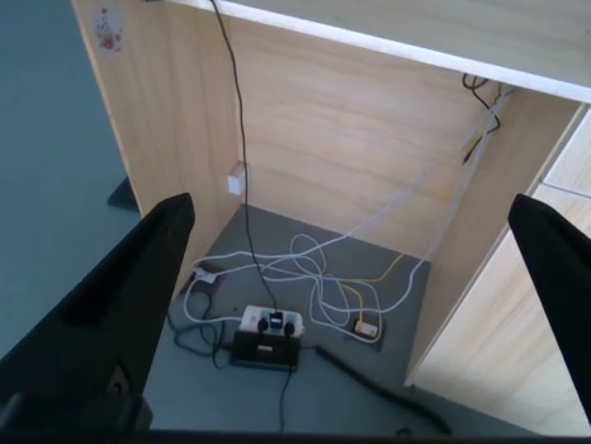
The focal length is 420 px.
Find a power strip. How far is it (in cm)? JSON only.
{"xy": [254, 320], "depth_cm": 125.4}
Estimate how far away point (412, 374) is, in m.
1.14
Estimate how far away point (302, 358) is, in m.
1.22
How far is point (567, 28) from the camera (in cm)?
62.4
